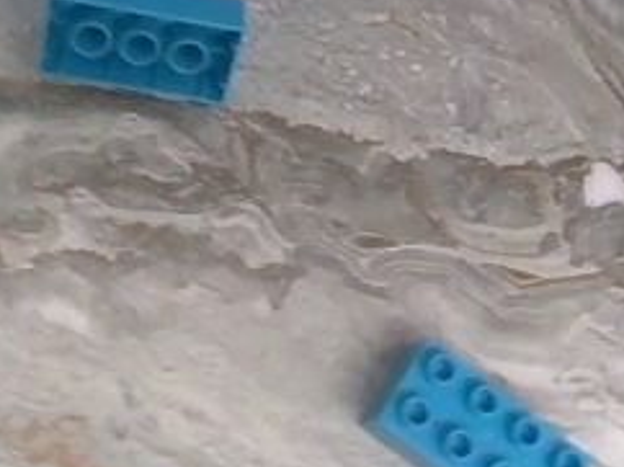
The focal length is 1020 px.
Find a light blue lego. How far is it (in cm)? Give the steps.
Location: (161, 39)
Edges: (50, 19), (235, 52)
Apparent size = sqrt((235 - 50)^2 + (52 - 19)^2) = 188 px
Real size ≈ 6.1 cm
Depth = focal length * real size / apparent size = 1020 * 6.1 / 188 = 33.1 cm
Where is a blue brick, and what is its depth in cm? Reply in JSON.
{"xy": [442, 414], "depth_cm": 30.9}
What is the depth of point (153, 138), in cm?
34.3
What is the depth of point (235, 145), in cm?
34.8
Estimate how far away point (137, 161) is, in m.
0.339
